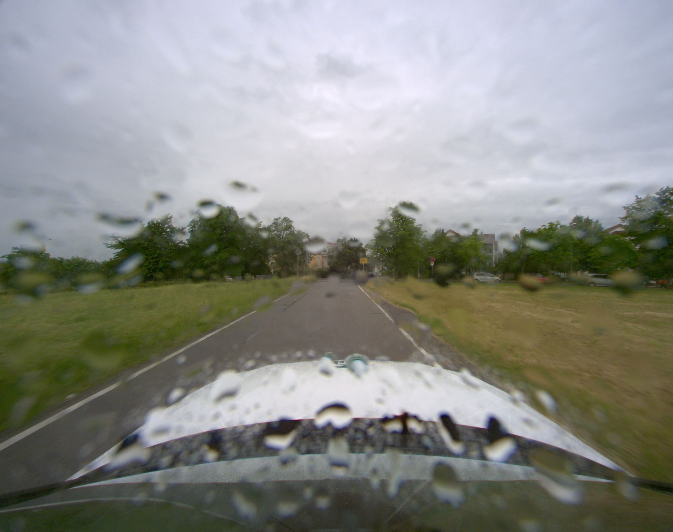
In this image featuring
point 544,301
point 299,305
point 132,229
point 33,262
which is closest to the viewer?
point 299,305

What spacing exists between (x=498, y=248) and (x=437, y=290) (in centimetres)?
6089

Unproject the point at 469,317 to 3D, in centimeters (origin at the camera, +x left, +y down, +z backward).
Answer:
(-374, 152, -733)

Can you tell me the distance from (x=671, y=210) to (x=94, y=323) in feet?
144

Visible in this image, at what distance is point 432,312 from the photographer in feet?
26.2

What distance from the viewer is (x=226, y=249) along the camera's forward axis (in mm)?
32314

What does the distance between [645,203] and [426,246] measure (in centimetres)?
2596

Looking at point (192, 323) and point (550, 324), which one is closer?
point (550, 324)

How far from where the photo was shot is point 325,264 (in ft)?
212

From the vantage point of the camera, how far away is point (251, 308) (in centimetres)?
1010

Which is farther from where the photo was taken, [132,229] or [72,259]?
[132,229]

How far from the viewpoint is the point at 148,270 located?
28.6 meters

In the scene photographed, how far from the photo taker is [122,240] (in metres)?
27.5

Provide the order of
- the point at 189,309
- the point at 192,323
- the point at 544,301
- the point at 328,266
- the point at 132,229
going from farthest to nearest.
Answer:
the point at 328,266 > the point at 132,229 > the point at 544,301 > the point at 189,309 > the point at 192,323

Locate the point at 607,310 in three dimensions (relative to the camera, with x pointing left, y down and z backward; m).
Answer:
(-9.35, 1.60, -8.85)

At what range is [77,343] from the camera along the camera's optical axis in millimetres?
4418

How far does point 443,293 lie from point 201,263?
95.4 ft

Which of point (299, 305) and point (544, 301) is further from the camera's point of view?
point (544, 301)

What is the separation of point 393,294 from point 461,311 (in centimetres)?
538

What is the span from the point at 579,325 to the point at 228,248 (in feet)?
125

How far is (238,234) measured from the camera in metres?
33.2

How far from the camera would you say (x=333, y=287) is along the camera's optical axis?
19.1 meters

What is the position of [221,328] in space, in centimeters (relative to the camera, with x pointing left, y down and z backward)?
(309, 163, -647)
